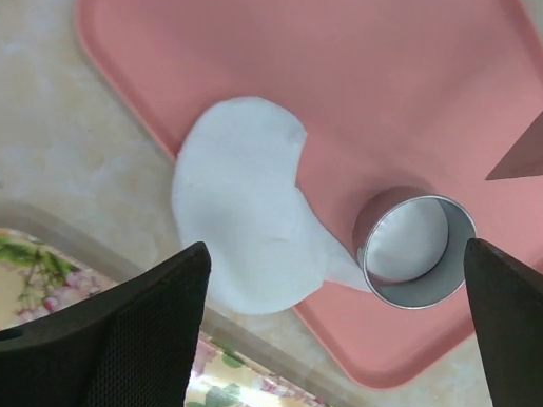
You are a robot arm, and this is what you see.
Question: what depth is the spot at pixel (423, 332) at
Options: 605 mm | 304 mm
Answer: 304 mm

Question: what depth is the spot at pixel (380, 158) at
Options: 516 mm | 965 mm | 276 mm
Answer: 276 mm

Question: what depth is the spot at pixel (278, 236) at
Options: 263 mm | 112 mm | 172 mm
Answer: 263 mm

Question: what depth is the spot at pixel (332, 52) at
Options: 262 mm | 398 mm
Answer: 262 mm

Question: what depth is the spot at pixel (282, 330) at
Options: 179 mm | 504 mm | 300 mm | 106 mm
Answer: 300 mm

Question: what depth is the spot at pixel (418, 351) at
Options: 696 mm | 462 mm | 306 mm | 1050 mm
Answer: 306 mm

